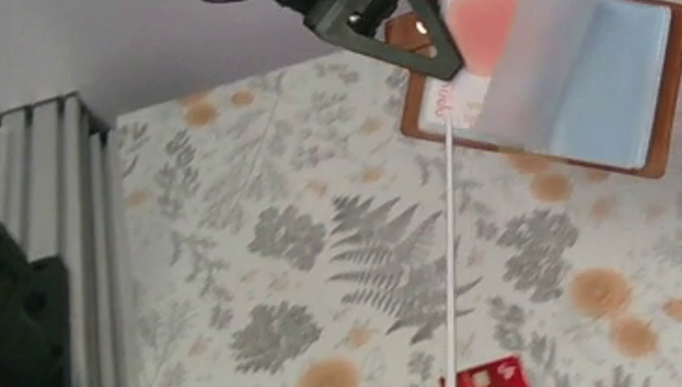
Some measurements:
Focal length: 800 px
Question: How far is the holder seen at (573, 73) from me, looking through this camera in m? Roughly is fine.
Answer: 0.44 meters.

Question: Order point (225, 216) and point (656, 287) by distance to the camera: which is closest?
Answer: Point (656, 287).

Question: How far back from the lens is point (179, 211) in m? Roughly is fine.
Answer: 0.67 meters.

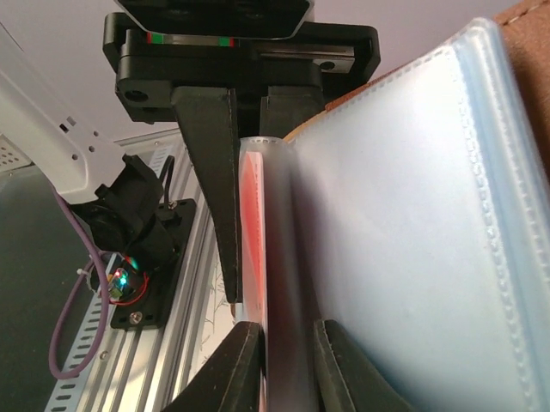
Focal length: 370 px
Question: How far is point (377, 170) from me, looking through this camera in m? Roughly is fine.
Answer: 0.09 meters.

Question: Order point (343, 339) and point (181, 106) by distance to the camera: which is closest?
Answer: Point (343, 339).

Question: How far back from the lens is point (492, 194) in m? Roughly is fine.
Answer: 0.07 meters.

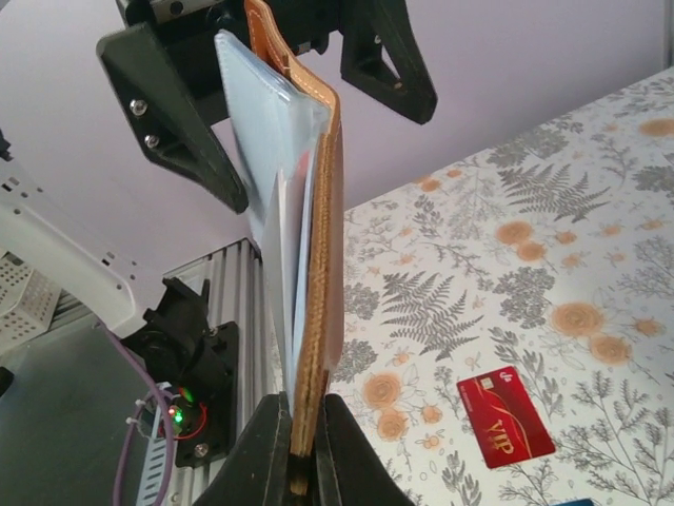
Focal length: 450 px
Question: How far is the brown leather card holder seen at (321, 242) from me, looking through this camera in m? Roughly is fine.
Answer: 0.10 meters.

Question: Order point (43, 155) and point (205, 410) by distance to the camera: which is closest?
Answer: Point (205, 410).

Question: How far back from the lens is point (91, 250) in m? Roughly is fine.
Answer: 0.41 meters.

